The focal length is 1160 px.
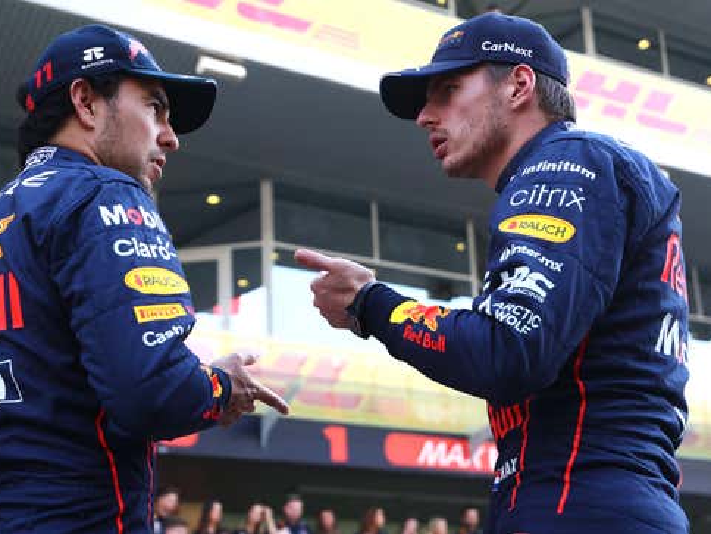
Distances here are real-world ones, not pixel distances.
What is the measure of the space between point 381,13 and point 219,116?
2.64 m

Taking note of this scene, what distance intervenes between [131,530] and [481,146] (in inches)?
50.1

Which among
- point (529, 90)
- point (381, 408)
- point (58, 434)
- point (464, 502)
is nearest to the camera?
point (58, 434)

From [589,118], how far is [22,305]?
51.8 feet

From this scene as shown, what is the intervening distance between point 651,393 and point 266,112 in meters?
13.6

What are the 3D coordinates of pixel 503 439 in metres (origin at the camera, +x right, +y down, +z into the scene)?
(0.33, 0.39, 2.64)

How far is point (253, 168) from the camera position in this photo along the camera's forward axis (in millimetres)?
17687

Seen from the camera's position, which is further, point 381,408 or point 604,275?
point 381,408

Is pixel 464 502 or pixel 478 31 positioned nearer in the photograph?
pixel 478 31

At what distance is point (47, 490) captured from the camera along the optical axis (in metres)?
2.26

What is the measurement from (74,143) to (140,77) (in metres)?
0.23

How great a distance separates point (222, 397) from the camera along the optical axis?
2.48 meters

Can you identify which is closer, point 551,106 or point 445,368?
point 445,368

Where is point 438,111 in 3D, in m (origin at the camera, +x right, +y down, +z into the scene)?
(0.22, -0.40, 3.03)

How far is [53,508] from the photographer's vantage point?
2.25m

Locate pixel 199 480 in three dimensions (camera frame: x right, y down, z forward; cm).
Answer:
(-230, 314, 1702)

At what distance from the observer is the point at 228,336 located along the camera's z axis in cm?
1558

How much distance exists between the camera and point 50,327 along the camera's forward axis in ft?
7.85

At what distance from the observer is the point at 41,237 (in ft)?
7.86

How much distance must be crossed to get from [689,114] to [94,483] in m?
17.7

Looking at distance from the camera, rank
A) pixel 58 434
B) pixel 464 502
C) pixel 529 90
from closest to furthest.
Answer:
pixel 58 434 < pixel 529 90 < pixel 464 502

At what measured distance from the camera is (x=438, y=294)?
19286 mm

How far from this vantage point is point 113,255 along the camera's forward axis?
2.33 metres
